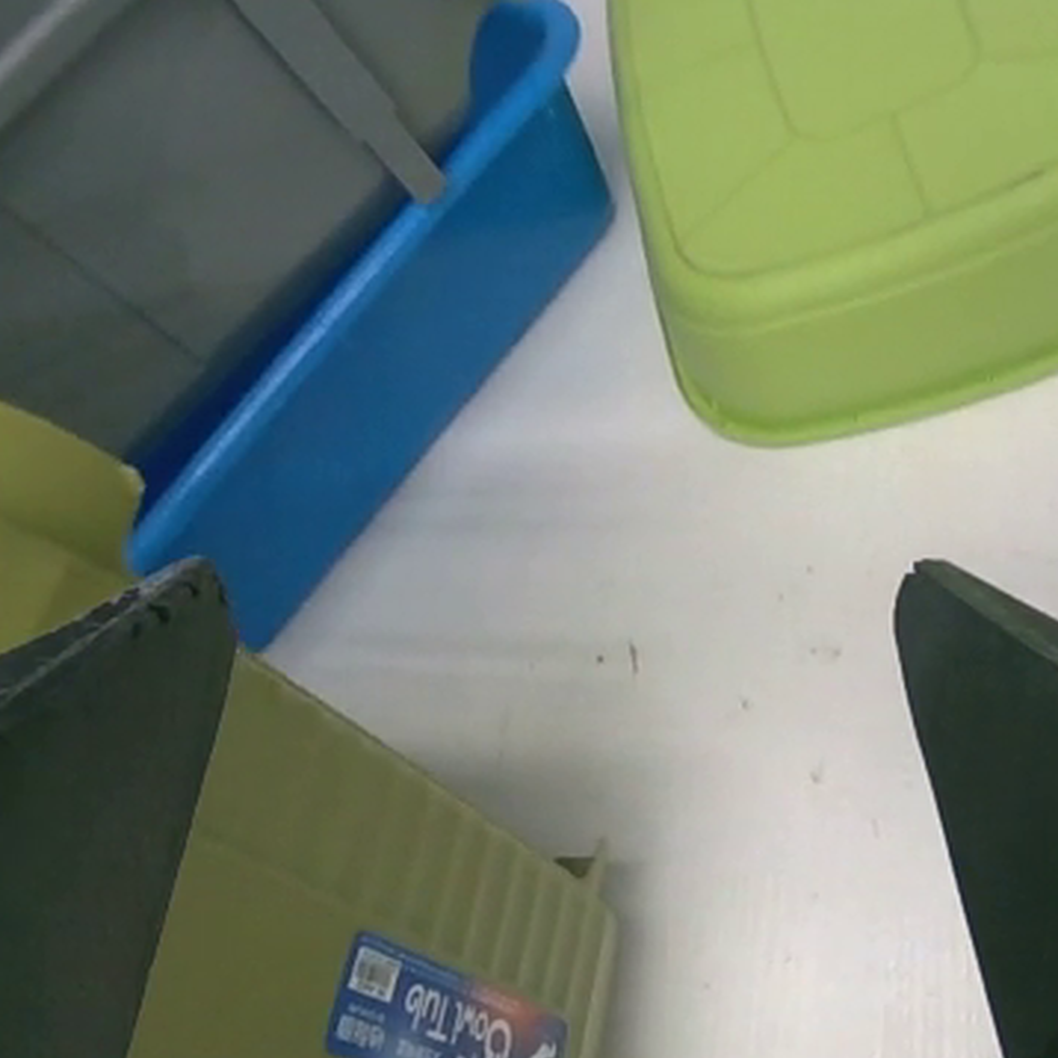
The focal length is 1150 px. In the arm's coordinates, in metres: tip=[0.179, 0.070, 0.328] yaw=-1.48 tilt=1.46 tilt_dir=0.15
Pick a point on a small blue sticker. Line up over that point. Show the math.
Small blue sticker: at (409, 1018)
Spot straight below the gripper: (992, 947)
Offset right in the picture ≈ -0.133 m
Offset up in the picture ≈ -0.029 m
Picture right, in the arm's axes = (cos(yaw), sin(yaw)) = (cos(-1.48), sin(-1.48)) = (0.091, -0.996)
Picture up, in the arm's axes = (-sin(yaw), cos(yaw)) = (0.996, 0.091)
Move = offset right × picture right + offset up × picture up = -0.133 × (0.091, -0.996) + (-0.029) × (0.996, 0.091) = (-0.041, 0.130) m
Target = tip + move = (0.179, 0.070) + (-0.041, 0.130) = (0.138, 0.200) m
Distance to move = √((-0.041)² + 0.130²) = 0.136 m
Lined up before moving (within 0.02 m)? 0.136 ≥ 0.02, so no
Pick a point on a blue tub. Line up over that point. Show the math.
Blue tub: at (279, 471)
Spot straight below the gripper: (992, 947)
Offset right in the picture ≈ -0.273 m
Offset up in the picture ≈ 0.216 m
Picture right, in the arm's axes = (cos(yaw), sin(yaw)) = (cos(-1.48), sin(-1.48)) = (0.091, -0.996)
Picture up, in the arm's axes = (-sin(yaw), cos(yaw)) = (0.996, 0.091)
Move = offset right × picture right + offset up × picture up = -0.273 × (0.091, -0.996) + 0.216 × (0.996, 0.091) = (0.190, 0.292) m
Target = tip + move = (0.179, 0.070) + (0.190, 0.292) = (0.369, 0.362) m
Distance to move = √(0.190² + 0.292²) = 0.348 m
Lined up before moving (within 0.02 m)? 0.348 ≥ 0.02, so no
